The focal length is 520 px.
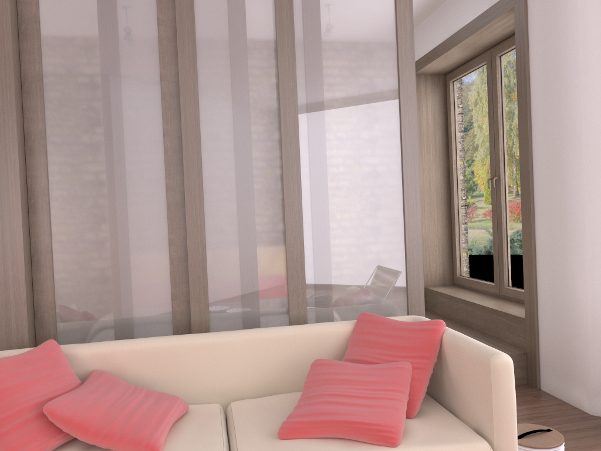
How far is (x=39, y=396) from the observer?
6.92 ft

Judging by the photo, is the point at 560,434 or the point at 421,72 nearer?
the point at 560,434

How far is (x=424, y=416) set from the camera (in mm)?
2243

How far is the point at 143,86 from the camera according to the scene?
2825 mm

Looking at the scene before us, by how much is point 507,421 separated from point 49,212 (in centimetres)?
238

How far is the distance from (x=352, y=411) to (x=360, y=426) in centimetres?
8

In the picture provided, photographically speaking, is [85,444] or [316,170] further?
[316,170]

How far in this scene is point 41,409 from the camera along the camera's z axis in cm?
207

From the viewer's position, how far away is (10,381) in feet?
6.86

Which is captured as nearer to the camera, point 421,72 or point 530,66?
point 530,66

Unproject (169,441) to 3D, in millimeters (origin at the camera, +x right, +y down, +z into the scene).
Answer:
(-527, 870, 2099)

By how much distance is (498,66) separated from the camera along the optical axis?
4.63 m

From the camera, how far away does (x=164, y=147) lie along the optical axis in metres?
2.84

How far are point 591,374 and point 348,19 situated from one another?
2607 mm

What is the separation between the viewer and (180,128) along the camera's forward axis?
9.36ft

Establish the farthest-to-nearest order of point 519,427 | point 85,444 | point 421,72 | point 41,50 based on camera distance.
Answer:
1. point 421,72
2. point 41,50
3. point 519,427
4. point 85,444

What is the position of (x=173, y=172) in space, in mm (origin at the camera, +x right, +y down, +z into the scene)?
(-696, -291, 2849)

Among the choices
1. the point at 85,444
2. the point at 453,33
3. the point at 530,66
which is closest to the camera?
the point at 85,444

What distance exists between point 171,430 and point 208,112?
1618 millimetres

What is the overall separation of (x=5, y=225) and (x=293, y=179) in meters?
1.48

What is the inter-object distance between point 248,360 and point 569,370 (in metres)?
2.20

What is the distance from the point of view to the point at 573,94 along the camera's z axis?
3257mm

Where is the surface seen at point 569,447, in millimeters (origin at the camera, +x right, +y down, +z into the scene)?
(1461, 1203, 2827)
